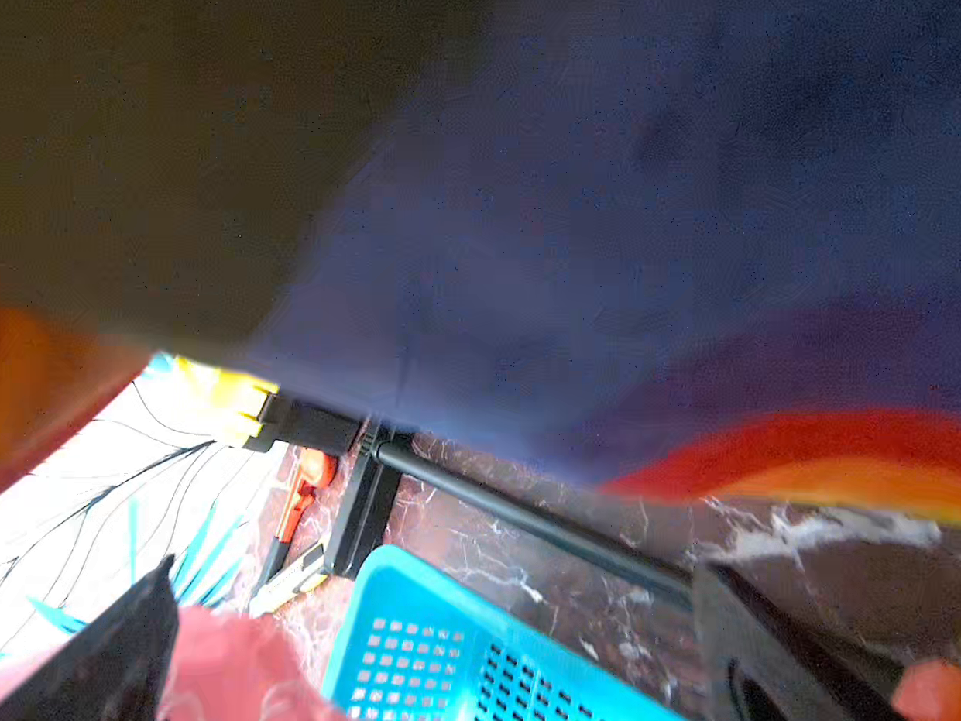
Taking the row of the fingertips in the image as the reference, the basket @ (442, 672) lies below it.
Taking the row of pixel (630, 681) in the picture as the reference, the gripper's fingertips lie above it.
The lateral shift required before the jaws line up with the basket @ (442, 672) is 0.6 cm to the right.
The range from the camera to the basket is 38.8 cm.
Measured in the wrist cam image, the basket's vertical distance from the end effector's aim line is 31.9 cm down.
